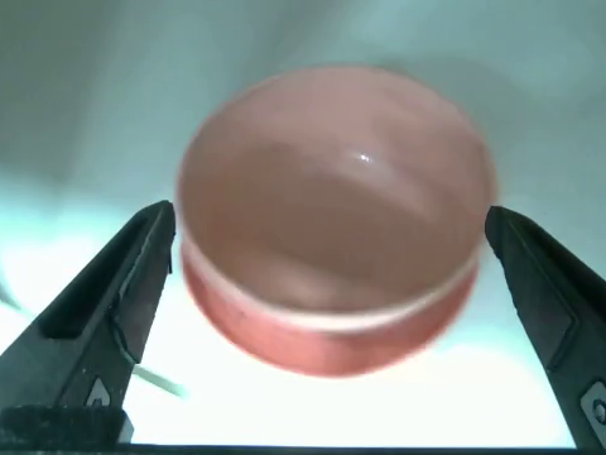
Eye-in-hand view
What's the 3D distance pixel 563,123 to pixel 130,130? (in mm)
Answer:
340 millimetres
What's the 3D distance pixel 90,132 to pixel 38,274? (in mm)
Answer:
123 millimetres
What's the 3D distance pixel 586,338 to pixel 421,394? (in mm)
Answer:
155 millimetres
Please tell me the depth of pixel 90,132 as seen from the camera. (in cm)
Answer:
32.6 centimetres
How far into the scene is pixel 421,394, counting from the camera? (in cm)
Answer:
22.1 centimetres
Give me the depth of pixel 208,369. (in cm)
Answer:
23.1 centimetres
